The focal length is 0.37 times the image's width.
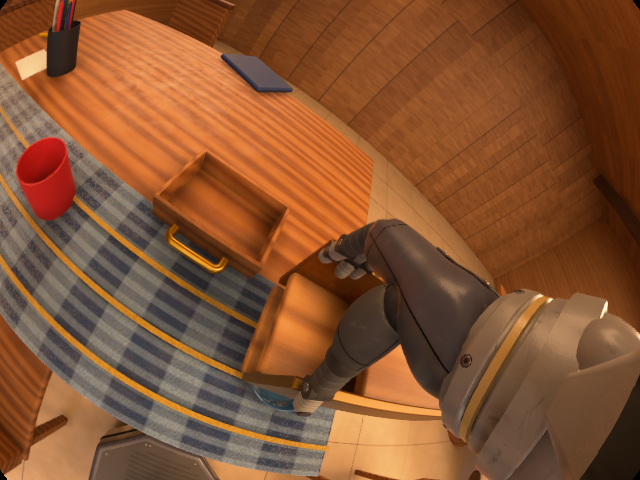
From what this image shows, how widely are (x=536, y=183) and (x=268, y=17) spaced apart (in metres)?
4.786

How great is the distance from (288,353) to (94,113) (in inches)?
26.23

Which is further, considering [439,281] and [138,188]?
[138,188]

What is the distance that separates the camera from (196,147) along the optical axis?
479 millimetres

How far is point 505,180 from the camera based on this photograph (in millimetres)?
2941

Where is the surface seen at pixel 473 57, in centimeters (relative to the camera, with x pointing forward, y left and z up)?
(189.5, -191.6, 227.8)

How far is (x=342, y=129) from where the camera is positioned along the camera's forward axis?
292.2 cm

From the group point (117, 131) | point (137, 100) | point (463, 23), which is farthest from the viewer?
point (463, 23)

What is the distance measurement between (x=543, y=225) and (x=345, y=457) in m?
5.037

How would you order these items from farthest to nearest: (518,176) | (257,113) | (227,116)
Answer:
1. (518,176)
2. (257,113)
3. (227,116)

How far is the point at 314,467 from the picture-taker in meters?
0.288

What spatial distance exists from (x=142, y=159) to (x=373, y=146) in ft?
10.906

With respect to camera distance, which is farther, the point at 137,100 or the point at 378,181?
the point at 378,181

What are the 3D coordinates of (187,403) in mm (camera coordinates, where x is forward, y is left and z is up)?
(249, 192, -236)

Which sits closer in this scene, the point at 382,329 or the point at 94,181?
the point at 382,329

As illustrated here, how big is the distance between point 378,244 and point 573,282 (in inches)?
221.44

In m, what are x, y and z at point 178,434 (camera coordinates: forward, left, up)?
(0.214, 0.201, -0.277)

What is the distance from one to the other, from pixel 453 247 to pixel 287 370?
3.934 metres

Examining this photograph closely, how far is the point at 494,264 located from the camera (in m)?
4.266

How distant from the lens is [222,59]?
73.6 cm

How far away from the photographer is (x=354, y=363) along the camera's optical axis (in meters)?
0.103

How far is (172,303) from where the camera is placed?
30.9 cm

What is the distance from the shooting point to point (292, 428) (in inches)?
12.39
